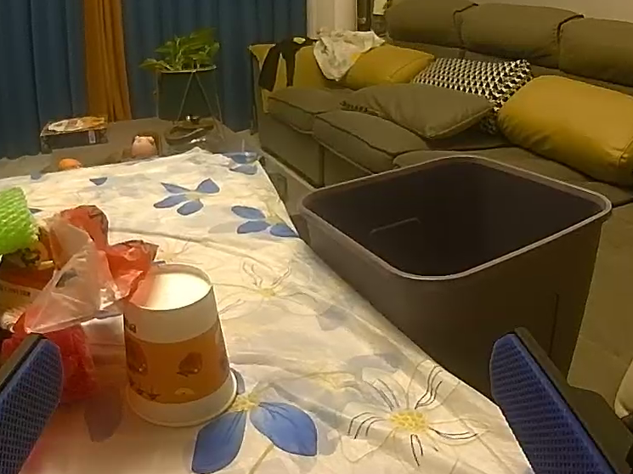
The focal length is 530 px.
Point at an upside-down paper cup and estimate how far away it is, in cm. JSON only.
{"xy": [178, 358], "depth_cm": 27.9}
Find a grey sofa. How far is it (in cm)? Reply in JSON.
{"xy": [627, 55], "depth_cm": 152.7}
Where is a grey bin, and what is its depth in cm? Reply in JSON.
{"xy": [454, 234], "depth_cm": 58.5}
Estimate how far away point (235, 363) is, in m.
0.35
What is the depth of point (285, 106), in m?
2.60
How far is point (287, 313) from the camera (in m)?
0.41
